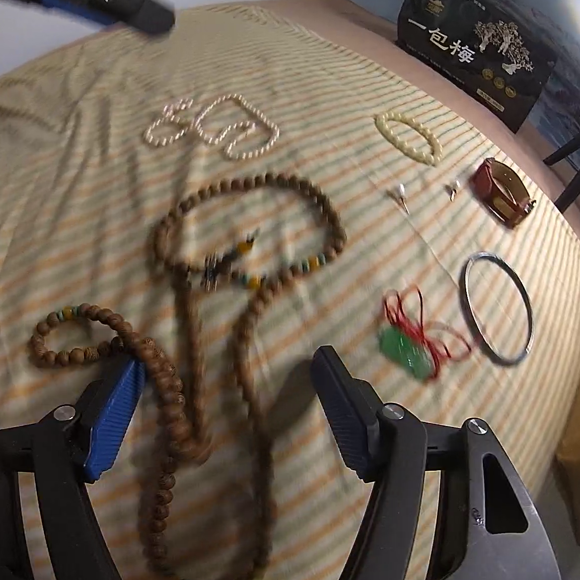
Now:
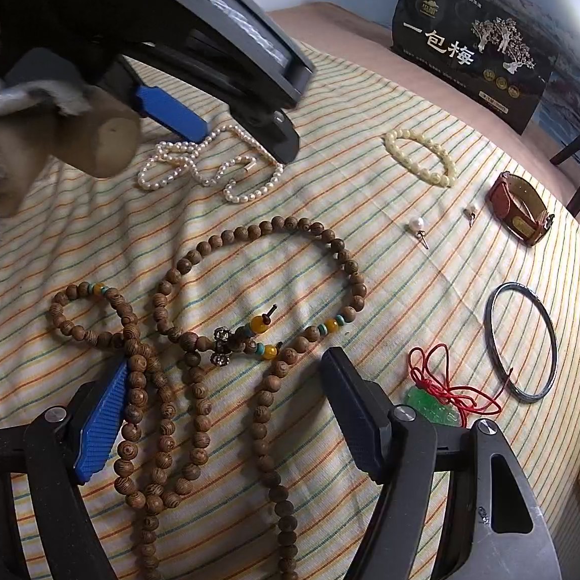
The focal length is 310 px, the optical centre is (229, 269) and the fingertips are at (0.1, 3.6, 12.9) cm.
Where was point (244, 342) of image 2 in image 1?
[232, 270]
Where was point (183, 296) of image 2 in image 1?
[182, 231]
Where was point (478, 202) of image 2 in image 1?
[460, 181]
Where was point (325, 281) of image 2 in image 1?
[310, 228]
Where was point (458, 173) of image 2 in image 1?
[444, 155]
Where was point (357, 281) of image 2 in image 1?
[338, 228]
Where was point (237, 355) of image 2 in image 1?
[225, 284]
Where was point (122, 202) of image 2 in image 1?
[131, 154]
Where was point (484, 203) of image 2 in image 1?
[467, 183]
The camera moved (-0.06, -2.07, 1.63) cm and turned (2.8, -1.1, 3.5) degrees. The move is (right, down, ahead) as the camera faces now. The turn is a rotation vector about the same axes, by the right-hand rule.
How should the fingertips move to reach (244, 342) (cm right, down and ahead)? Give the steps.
Same point in image 1: (232, 270)
Lens distortion: small
With the camera's turn undone = (232, 270) rotated by (-2.8, 1.1, -3.5) degrees = (238, 285)
Parallax in y = 285 - 342 = -57 px
Pixels from centre = 285 - 269 = 16 px
Depth = (focal length · move down - pixels from centre · move ahead) / parallax = (310 · (-2.07) - 16 · 1.63) / (-57) = (-641.7 - 26.08) / (-57) = -667.78 / (-57) = 11.7 cm
Right of the camera = (x - centre x) · depth / focal length = (244 - 229) · 11.7 / 310 = 0.6 cm
Down from the camera = (y - centre y) · depth / focal length = (342 - 269) · 11.7 / 310 = 2.8 cm
Offset = (right, down, depth) - fingertips = (0.6, 2.8, 11.7) - (0.1, 3.6, 12.9) = (0.5, -0.8, -1.2) cm
Between the fingers? maybe
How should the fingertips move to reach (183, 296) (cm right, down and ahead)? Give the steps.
Same point in image 1: (182, 231)
Lens distortion: small
With the camera's turn undone = (182, 231) rotated by (-2.8, 1.1, -3.5) degrees = (187, 249)
Parallax in y = 249 - 296 = -47 px
Pixels from centre = 249 - 269 = -20 px
Depth = (focal length · move down - pixels from centre · move ahead) / parallax = (310 · (-2.07) - (-20) · 1.63) / (-47) = (-641.7 - (-32.6)) / (-47) = -609.1 / (-47) = 13.0 cm
Right of the camera = (x - centre x) · depth / focal length = (183 - 229) · 13.0 / 310 = -1.9 cm
Down from the camera = (y - centre y) · depth / focal length = (296 - 269) · 13.0 / 310 = 1.1 cm
Offset = (right, down, depth) - fingertips = (-1.9, 1.1, 13.0) - (0.1, 3.6, 12.9) = (-2.0, -2.5, 0.1) cm
Between the fingers? no
